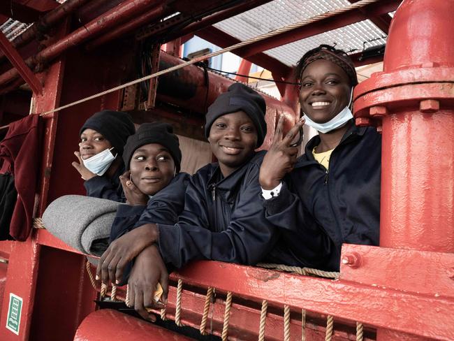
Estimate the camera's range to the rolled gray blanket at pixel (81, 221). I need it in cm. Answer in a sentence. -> From the lens, the rolled gray blanket at pixel (81, 221) is about 222.6 cm away.
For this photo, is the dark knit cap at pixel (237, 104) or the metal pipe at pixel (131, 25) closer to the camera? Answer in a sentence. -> Of the dark knit cap at pixel (237, 104) and the metal pipe at pixel (131, 25), the lower depth value goes to the dark knit cap.
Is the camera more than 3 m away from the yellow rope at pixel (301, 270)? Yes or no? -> no
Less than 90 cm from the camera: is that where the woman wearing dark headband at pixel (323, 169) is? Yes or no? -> no
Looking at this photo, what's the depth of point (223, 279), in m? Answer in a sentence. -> Seen from the camera, point (223, 279) lies at a depth of 1.819 m.
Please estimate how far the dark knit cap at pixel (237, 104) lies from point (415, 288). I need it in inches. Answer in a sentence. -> As the crow flies, the dark knit cap at pixel (237, 104) to point (415, 288) is 38.1 in.
